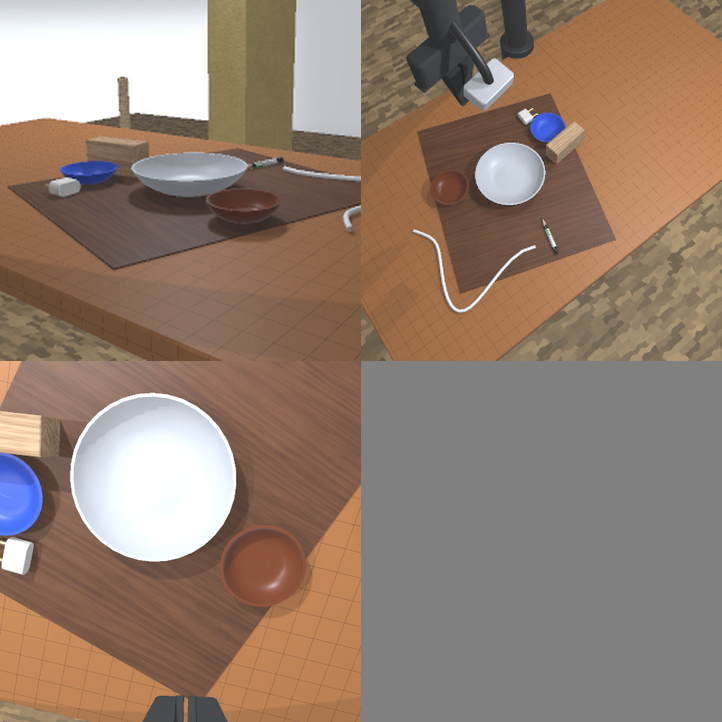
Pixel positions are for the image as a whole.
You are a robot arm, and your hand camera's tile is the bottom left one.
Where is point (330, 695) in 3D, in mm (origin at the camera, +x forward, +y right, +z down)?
(437, 171, 176)

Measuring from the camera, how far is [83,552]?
409mm

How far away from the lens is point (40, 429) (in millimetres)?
335

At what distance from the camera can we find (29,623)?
434 mm

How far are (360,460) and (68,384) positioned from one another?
29.3cm

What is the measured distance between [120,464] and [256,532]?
0.152 meters

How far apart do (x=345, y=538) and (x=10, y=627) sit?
0.380 metres

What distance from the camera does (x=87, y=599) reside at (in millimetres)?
422

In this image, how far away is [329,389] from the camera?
360 mm

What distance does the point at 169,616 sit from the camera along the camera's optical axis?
42.2 centimetres

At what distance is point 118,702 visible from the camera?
45.3 cm

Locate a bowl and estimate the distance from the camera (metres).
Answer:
[153,476], 0.383 metres

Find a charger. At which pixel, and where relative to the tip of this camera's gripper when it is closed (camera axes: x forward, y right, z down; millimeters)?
[15, 555], offset (289, -171, -31)

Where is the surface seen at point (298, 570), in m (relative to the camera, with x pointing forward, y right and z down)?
(0.386, 0.118, 0.029)

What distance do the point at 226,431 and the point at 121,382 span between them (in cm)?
11.1

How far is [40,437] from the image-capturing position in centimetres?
33.7
